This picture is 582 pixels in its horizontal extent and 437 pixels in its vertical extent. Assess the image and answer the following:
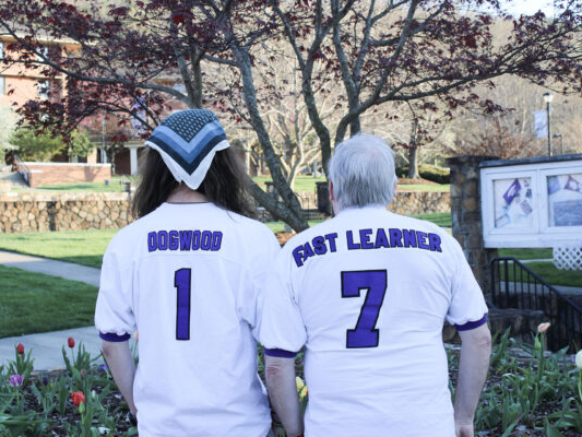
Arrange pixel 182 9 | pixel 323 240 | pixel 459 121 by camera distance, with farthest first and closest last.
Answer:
pixel 459 121
pixel 182 9
pixel 323 240

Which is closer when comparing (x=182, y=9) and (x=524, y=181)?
(x=182, y=9)

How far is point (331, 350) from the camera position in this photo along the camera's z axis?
80.1 inches

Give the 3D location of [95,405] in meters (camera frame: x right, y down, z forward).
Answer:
(-1.15, 1.10, 3.97)

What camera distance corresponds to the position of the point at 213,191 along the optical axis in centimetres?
228

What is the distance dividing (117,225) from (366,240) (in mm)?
24620

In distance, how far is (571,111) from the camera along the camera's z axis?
169 feet

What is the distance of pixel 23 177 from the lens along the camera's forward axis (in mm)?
38194

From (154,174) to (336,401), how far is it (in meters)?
0.98

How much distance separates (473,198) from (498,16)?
3.36m

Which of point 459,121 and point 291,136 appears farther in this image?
point 459,121

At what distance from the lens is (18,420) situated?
368 centimetres

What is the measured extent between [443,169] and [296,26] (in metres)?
44.8

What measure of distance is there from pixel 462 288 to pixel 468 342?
0.64 feet

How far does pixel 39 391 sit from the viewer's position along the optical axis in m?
4.59

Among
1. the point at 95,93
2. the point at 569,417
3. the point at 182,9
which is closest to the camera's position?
the point at 569,417

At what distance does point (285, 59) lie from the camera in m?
20.0

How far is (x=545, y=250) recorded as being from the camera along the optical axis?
17581 mm

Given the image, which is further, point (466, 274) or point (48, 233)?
point (48, 233)

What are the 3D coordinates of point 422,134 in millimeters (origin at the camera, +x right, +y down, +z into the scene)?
(1718, -1095, 8904)

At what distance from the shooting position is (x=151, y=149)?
7.77 feet

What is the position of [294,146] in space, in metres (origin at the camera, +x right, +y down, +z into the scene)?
(0.11, -2.50, 23.71)

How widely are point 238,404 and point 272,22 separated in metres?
5.17
